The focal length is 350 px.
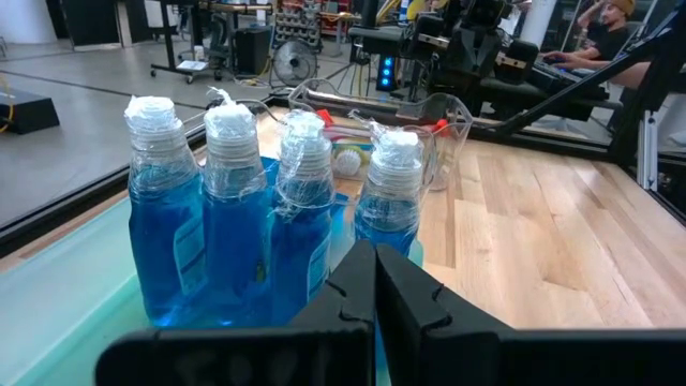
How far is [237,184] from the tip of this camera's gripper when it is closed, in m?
0.12

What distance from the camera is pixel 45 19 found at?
4123 mm

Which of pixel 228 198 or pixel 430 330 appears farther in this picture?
pixel 228 198

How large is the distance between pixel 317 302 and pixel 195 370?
0.106ft

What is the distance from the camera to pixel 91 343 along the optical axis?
241mm

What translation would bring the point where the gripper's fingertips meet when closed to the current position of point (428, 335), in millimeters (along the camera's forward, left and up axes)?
(-51, -4, -5)

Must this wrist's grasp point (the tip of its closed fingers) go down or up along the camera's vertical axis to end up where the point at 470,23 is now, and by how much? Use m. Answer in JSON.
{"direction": "up", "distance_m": 0.266}

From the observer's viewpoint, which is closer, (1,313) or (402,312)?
(402,312)

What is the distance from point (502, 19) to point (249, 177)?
47.6 centimetres

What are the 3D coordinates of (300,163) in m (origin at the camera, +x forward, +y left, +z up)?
(0.191, 0.025, 0.017)

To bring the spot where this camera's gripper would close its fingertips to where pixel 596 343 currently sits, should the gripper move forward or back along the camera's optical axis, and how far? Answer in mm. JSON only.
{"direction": "back", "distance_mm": 73}

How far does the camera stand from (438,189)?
534 mm

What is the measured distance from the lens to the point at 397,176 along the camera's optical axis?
0.636ft

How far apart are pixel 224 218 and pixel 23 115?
3.16 metres

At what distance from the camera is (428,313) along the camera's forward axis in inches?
2.50

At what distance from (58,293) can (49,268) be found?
35 millimetres

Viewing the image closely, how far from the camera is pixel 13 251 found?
1.056 ft

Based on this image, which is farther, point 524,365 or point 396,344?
point 396,344

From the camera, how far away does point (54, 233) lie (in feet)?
1.14

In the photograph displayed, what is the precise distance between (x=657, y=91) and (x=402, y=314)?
80.6 centimetres

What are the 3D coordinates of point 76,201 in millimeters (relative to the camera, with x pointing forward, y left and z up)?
(378, 297, -7)

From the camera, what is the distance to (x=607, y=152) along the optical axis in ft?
2.25

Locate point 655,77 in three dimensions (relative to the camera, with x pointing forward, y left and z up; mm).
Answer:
(614, -554, 209)

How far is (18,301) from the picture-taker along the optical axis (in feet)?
0.83

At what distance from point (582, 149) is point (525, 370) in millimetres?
816

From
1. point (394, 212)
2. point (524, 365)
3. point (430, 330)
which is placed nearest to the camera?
point (524, 365)

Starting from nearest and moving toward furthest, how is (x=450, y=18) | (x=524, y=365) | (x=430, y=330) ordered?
(x=524, y=365), (x=430, y=330), (x=450, y=18)
